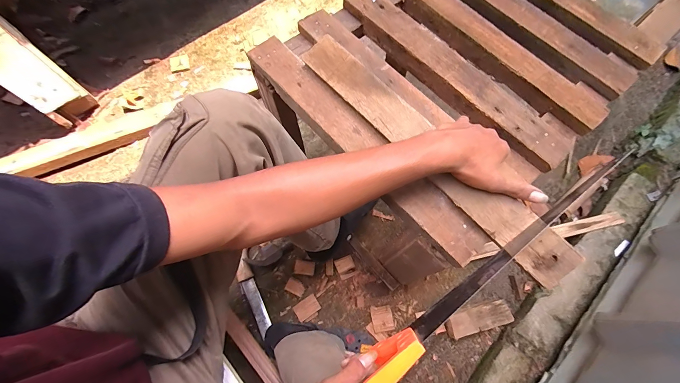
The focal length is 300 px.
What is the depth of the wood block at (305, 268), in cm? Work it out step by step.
Edge pixels: (294, 266), (315, 269)
True span ≈ 5.6 cm
Span in pixels = √((315 − 294)² + (269 − 266)²) = 21 px
Distance from the camera = focal length × true span ÷ span in pixels = 300 × 5.6 ÷ 21 = 80.0 cm
